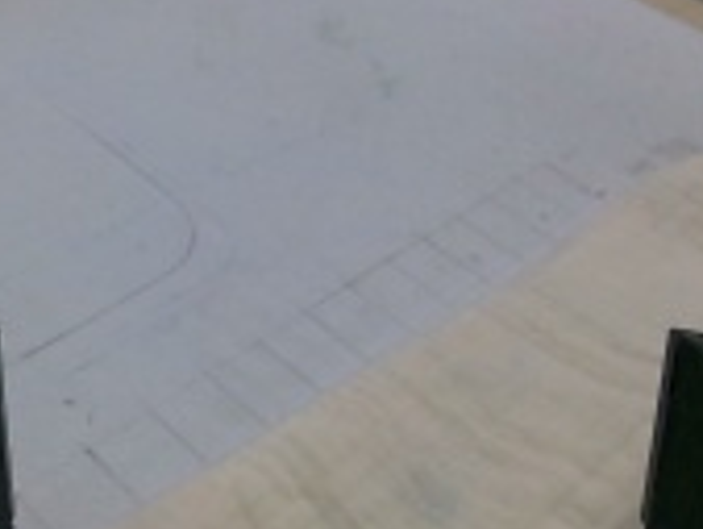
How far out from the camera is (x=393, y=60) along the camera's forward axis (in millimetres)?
388

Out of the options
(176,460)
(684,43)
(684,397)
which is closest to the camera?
(684,397)

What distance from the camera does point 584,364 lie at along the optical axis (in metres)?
0.238

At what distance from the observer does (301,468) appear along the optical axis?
194 millimetres

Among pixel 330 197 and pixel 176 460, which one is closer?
pixel 176 460

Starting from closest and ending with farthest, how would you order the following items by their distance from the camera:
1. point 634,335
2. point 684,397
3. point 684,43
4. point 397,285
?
point 684,397 → point 634,335 → point 397,285 → point 684,43

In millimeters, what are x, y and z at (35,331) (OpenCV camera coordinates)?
(-82, 17, 225)

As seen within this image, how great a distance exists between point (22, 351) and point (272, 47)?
194mm

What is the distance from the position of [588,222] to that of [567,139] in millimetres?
55

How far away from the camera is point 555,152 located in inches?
14.23

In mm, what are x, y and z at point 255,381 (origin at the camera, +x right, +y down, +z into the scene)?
(-25, 30, 232)

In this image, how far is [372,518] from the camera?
191mm

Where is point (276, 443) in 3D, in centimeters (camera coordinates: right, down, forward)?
(-1.7, 4.0, 19.7)

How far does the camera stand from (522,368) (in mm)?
233

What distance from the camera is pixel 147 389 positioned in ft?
0.722

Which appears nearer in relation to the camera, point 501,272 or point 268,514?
point 268,514

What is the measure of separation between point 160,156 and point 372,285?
0.084 m

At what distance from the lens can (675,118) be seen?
1.340 ft

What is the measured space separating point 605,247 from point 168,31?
18.9 centimetres

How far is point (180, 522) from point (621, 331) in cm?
13.6

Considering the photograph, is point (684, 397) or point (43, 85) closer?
point (684, 397)

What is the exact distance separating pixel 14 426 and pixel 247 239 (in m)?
0.098

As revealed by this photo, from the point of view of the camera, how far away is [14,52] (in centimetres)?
32.3
